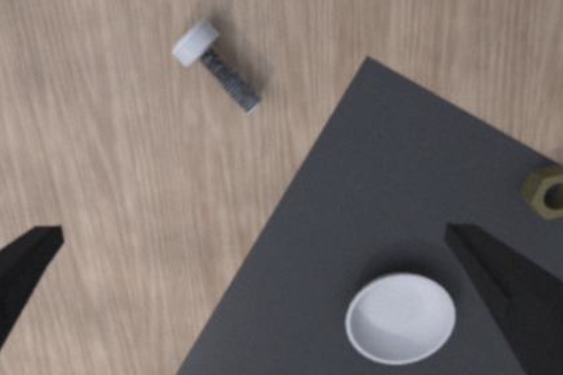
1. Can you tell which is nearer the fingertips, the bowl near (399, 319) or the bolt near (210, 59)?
the bolt
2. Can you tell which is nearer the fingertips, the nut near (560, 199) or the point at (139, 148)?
the point at (139, 148)
